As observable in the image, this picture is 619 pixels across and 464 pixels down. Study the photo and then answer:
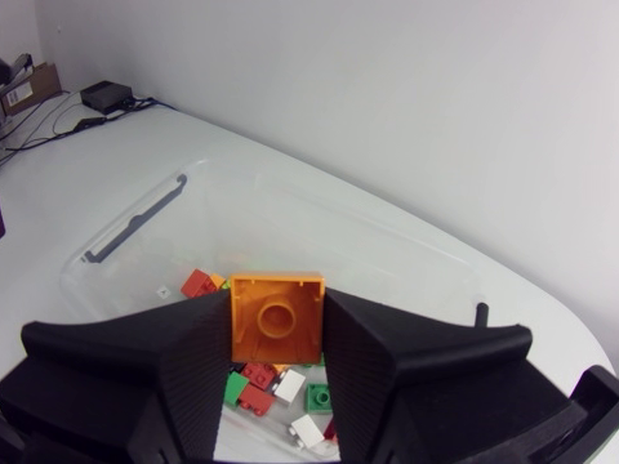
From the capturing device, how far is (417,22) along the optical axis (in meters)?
0.324

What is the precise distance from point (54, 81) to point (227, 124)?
1.778 metres

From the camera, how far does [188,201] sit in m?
0.264

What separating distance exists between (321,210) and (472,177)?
0.326 meters

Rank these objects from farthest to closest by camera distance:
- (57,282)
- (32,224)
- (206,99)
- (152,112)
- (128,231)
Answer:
(152,112)
(206,99)
(32,224)
(57,282)
(128,231)

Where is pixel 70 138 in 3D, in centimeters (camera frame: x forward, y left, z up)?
(59.8, 67.6, 26.2)

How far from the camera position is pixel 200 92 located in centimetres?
64.6

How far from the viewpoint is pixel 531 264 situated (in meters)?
0.433

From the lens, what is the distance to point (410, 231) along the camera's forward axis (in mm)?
485

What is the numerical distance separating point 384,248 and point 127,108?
0.870 meters

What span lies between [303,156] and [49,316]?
0.555m

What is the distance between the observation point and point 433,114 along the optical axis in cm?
40.2

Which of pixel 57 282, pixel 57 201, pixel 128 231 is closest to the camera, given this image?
pixel 128 231

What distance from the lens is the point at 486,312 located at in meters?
0.175

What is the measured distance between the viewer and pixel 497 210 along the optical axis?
42.9 cm

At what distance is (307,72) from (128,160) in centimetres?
42.4

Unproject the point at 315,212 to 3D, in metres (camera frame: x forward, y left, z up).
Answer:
(0.243, -0.005, 0.017)

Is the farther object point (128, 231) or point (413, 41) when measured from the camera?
point (413, 41)

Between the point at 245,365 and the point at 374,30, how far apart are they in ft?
1.593

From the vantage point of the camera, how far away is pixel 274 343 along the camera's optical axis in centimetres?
9.3

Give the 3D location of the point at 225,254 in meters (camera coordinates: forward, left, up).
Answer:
(0.328, 0.097, -0.027)

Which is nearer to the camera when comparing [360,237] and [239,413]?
[360,237]

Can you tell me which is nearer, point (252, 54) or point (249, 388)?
point (249, 388)
